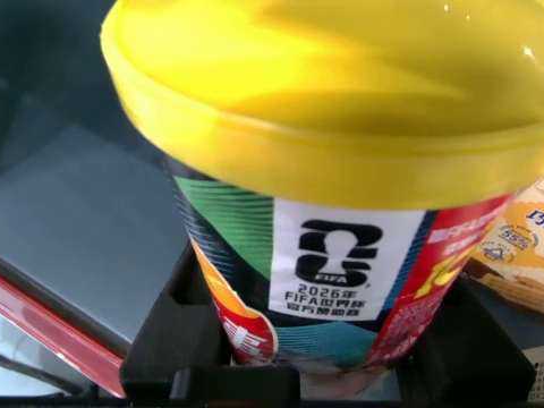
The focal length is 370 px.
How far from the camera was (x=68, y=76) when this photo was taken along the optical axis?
0.342 m

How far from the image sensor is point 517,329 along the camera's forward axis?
25.3 centimetres

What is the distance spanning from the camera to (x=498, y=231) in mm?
207

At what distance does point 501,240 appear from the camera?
212 mm

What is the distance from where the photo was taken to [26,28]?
372 millimetres

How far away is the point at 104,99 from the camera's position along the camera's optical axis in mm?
328

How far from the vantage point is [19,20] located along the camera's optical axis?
379 mm

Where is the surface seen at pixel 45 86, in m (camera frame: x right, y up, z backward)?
(-0.203, 0.106, -0.335)

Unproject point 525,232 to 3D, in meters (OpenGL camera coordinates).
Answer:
(0.137, -0.016, -0.196)

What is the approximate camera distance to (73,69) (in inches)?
13.62

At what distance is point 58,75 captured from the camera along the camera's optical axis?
341 millimetres
